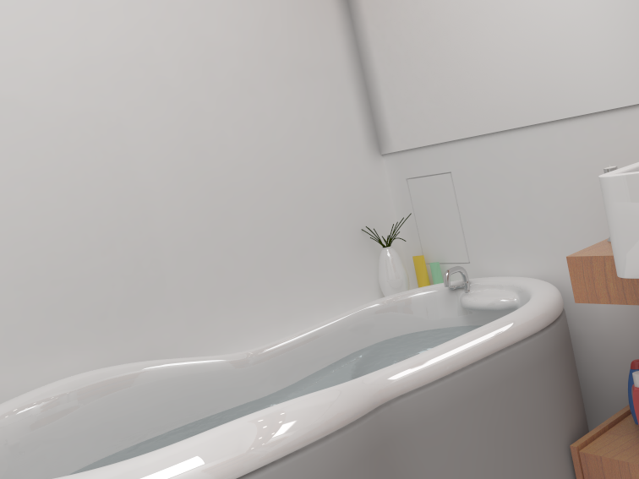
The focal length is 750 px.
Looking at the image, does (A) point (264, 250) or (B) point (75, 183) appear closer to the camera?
(B) point (75, 183)

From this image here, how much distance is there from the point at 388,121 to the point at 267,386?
112 centimetres

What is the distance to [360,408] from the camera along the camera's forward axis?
159 cm

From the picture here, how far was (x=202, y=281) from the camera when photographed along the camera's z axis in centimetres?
243

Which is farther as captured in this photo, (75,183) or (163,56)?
(163,56)

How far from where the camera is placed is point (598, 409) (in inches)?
92.7

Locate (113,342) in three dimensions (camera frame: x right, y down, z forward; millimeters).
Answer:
(-606, 304, 2262)

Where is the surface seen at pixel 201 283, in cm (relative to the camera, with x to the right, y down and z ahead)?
(-38, 14, 243)

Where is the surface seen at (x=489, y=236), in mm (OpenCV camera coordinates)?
(583, -11, 2541)

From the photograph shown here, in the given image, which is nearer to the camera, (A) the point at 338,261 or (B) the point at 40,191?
(B) the point at 40,191

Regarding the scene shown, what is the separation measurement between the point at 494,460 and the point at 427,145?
1.20 metres

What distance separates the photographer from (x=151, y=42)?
2361 millimetres

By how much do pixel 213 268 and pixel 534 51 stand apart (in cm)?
121

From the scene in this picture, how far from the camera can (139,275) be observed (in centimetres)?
232

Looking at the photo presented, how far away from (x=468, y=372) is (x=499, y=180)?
83cm

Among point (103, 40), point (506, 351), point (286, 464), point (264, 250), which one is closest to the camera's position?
point (286, 464)

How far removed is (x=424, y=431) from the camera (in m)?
1.77

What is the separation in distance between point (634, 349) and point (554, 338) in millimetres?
344

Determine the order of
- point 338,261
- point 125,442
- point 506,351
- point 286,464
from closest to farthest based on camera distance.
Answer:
point 286,464
point 506,351
point 125,442
point 338,261

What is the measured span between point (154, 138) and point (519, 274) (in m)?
1.26

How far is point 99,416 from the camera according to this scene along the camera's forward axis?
2.07 metres

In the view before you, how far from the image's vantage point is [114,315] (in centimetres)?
227

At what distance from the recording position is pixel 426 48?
100 inches
